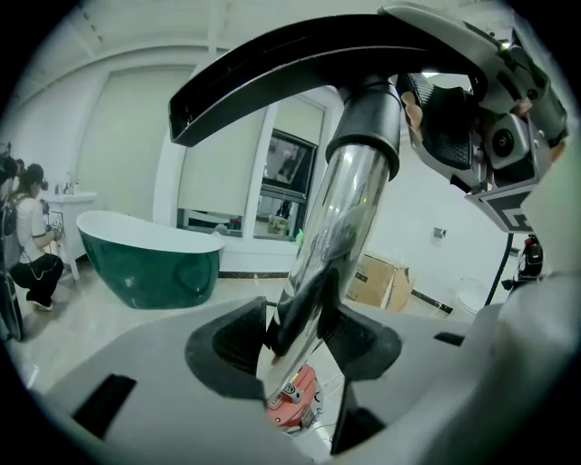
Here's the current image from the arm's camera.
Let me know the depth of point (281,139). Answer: It's 161.7 centimeters away.
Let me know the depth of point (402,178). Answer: It's 187.2 centimeters away.
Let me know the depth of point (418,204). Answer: It's 165.3 centimeters away.
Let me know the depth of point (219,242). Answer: It's 114.5 centimeters away.
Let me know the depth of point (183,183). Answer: It's 121.6 centimeters away.
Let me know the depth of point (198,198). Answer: It's 132.0 centimeters away.
